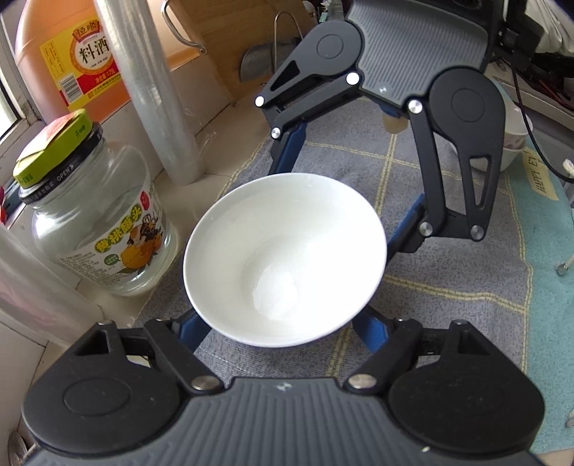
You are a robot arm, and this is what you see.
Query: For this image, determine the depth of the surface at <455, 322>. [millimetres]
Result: The surface at <455, 322> sits about 91 millimetres away.
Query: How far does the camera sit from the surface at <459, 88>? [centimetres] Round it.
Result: I'd estimate 9 centimetres.
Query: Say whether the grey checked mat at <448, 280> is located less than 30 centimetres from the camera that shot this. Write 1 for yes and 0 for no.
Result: 1
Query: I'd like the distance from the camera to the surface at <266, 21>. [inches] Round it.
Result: 12 inches from the camera.
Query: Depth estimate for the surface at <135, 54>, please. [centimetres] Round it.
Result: 17 centimetres, roughly.
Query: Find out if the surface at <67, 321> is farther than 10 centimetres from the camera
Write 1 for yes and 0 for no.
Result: 1
